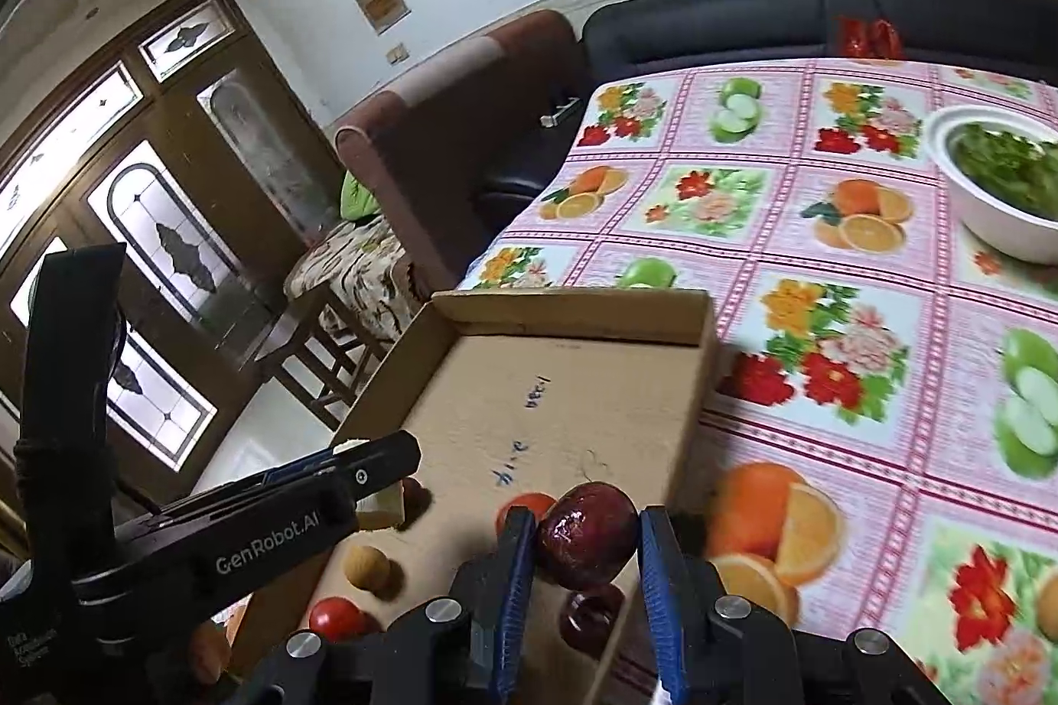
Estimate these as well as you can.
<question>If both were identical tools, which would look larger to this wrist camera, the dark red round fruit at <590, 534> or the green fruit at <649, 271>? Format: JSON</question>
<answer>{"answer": "the dark red round fruit"}</answer>
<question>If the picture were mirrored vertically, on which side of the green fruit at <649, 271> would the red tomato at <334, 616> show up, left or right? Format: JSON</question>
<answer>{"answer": "left"}</answer>
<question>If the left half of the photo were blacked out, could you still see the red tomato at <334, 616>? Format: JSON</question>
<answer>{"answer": "no"}</answer>
